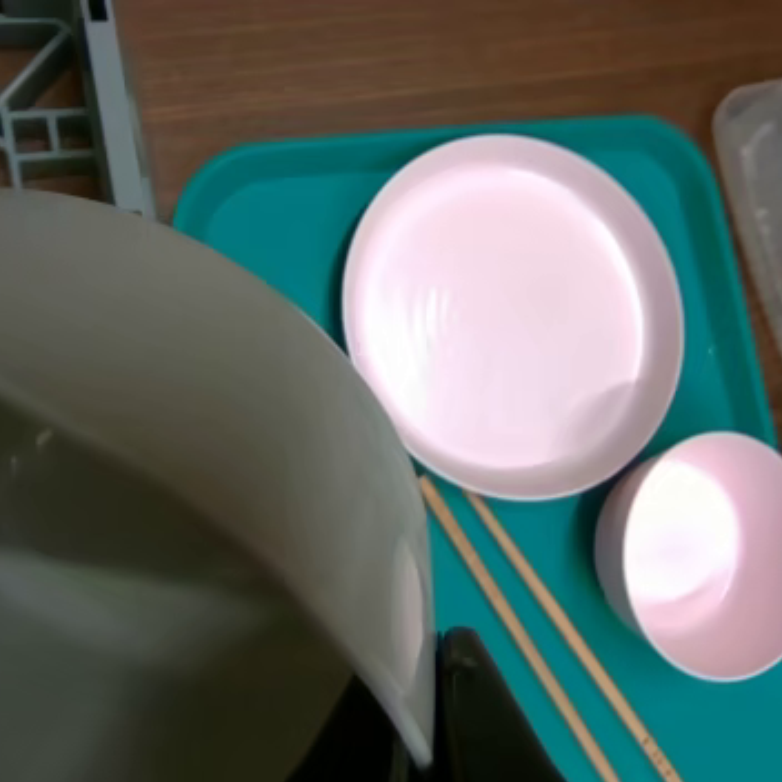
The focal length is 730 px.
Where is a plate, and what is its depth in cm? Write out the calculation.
Position in the image: (512, 309)
Edges: (418, 159), (615, 471)
Span in the image = √((615 − 418)² + (471 − 159)²) = 369 px
True span ≈ 18.8 cm
Distance = focal length × true span ÷ span in the image = 730 × 18.8 ÷ 369 = 37.2 cm
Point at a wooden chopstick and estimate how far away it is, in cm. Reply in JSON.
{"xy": [467, 554], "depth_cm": 35.7}
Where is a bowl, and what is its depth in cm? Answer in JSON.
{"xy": [709, 525], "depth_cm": 38.8}
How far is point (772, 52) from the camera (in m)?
0.46
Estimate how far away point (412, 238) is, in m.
0.37
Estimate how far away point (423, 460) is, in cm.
34.3
